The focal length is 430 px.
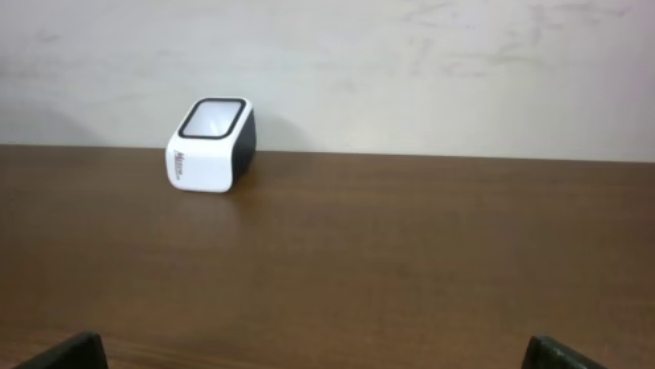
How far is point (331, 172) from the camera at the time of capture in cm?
58.1

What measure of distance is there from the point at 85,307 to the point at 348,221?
266mm

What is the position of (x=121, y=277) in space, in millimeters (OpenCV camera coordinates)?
(-196, 88, 396)

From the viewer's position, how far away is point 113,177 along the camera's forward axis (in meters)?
0.593

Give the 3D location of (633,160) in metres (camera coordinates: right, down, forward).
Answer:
(0.401, -0.031, 0.575)

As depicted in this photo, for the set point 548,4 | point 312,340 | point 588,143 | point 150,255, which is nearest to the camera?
point 312,340

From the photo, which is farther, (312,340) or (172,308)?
(172,308)

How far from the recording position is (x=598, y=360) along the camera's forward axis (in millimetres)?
299

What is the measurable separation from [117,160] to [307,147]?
293mm

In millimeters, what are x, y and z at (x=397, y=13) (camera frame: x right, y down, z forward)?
(87, -212, 543)

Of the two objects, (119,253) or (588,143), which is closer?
(119,253)

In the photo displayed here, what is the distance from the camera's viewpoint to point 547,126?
574 millimetres

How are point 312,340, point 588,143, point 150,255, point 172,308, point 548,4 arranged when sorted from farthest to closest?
point 588,143 → point 548,4 → point 150,255 → point 172,308 → point 312,340

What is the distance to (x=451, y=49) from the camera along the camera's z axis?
1.807 feet

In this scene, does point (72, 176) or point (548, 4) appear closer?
point (548, 4)

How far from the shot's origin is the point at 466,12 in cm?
53.0

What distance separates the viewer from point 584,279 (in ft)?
1.228

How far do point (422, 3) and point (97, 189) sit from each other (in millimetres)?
482

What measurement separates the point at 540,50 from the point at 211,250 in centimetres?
45.4

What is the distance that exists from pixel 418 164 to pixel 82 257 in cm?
42.2

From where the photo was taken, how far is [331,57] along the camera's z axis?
0.581m

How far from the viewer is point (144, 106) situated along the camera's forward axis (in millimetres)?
662

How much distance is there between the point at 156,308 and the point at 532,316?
0.306 m
